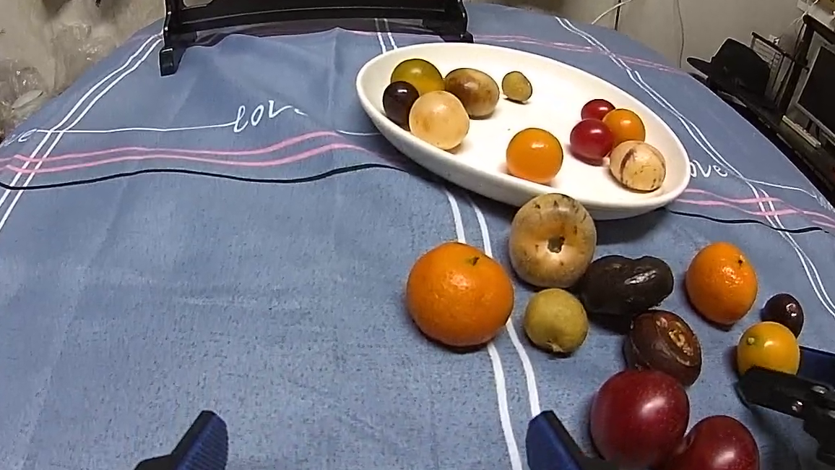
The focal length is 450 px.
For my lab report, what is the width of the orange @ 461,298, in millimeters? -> 42
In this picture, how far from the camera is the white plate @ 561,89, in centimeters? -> 36.0
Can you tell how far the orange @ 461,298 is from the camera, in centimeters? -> 16.5
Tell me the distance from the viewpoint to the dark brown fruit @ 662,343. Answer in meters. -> 0.163
